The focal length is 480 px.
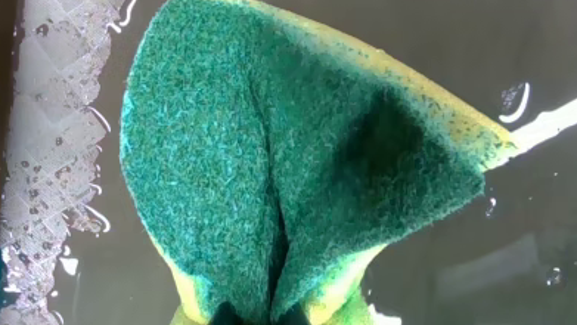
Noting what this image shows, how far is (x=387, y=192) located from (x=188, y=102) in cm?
4.3

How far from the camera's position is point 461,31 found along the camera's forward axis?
0.527 ft

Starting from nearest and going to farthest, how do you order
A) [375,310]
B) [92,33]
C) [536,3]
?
[92,33]
[536,3]
[375,310]

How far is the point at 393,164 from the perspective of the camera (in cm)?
9.6

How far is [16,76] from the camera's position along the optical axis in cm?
14.0

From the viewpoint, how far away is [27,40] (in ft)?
0.450

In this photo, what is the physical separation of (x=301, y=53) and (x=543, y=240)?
0.155 metres

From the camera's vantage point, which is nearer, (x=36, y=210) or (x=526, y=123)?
(x=36, y=210)

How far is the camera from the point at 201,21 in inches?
3.77

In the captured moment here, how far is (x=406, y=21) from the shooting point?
0.156 metres

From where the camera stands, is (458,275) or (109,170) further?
(458,275)

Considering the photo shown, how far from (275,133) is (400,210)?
0.094 ft

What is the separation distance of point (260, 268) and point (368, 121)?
1.40 inches

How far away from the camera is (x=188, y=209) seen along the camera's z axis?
0.305ft

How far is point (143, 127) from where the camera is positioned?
96mm

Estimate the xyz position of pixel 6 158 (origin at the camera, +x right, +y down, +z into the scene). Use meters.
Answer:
(-0.091, -0.001, 0.149)

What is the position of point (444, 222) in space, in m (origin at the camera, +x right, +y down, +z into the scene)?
(0.060, 0.023, 0.188)

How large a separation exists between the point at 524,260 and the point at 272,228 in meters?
0.153

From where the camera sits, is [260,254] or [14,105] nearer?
[260,254]

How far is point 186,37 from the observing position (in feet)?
0.314

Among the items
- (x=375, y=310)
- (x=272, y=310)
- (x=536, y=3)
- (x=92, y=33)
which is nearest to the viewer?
(x=272, y=310)

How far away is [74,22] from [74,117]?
2.9 centimetres

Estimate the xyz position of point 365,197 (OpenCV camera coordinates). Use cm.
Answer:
(1.5, 0.7, 9.6)
